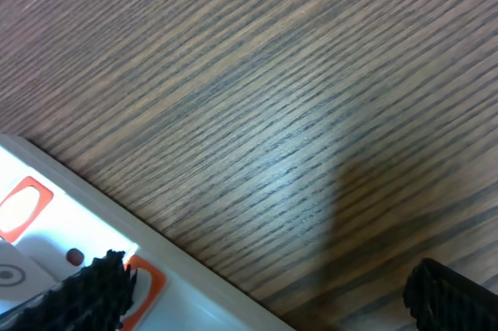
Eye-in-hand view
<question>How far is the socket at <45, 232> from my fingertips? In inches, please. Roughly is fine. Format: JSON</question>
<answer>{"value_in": 3}</answer>
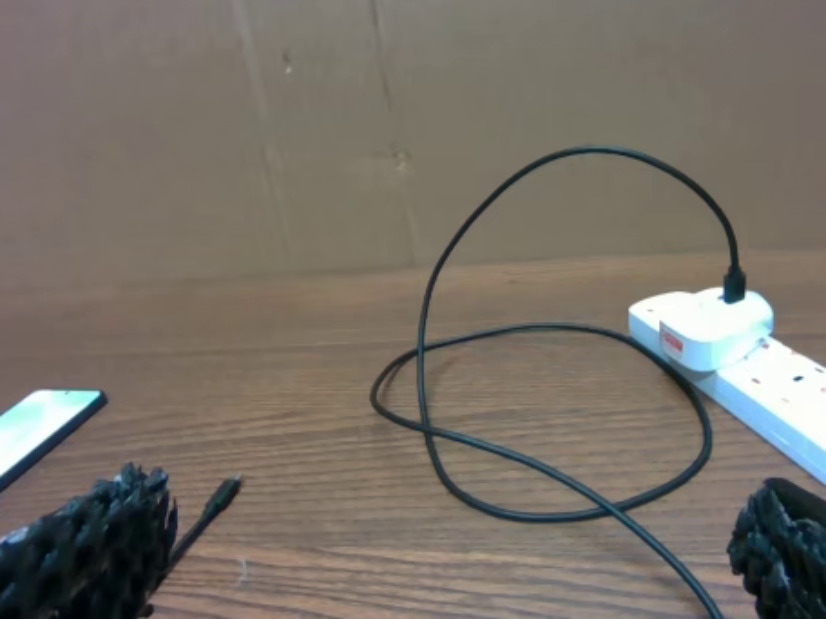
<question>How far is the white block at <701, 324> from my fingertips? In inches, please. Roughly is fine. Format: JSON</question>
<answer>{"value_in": 13}</answer>
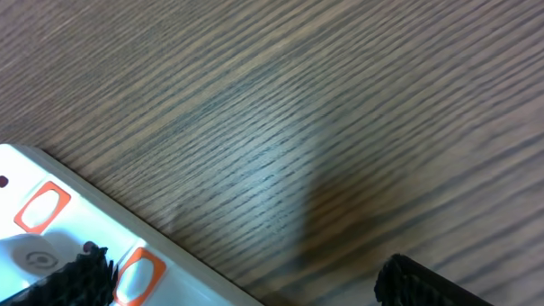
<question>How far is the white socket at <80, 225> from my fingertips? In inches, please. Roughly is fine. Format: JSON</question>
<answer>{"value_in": 3}</answer>
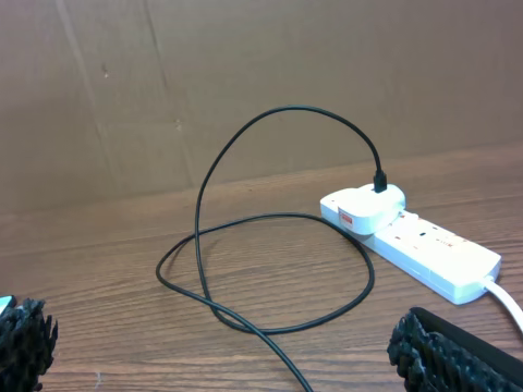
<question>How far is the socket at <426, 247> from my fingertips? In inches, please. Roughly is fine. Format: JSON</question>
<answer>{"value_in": 12}</answer>
